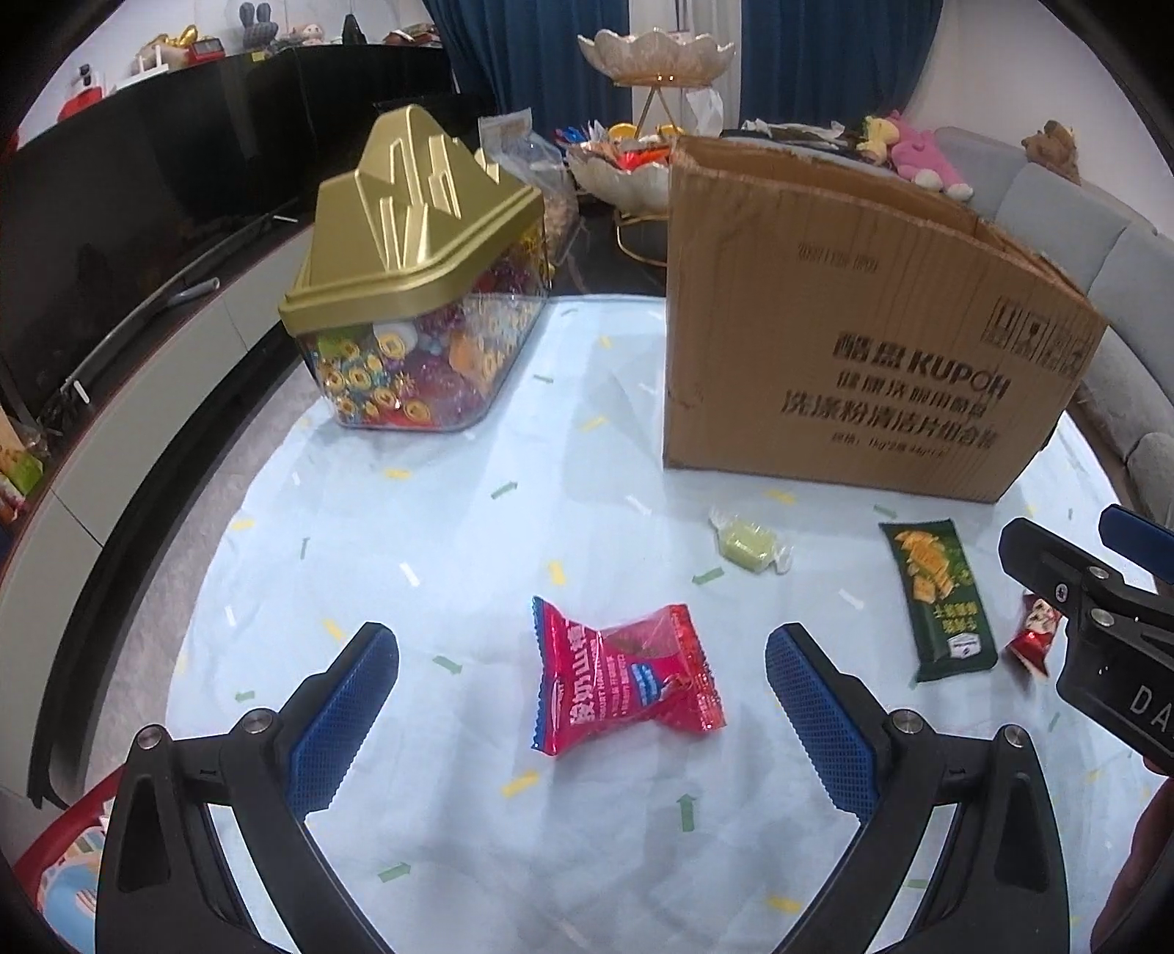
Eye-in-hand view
closer to viewer the dark green packet near [938, 599] vs the red packet near [624, 678]: The red packet
the small yellow-green candy near [748, 547] span across: 2.1 centimetres
the small yellow-green candy near [748, 547] z-depth: 18.9 centimetres
depth reading for the pale blue cloth near [308, 573]: 20.0 centimetres
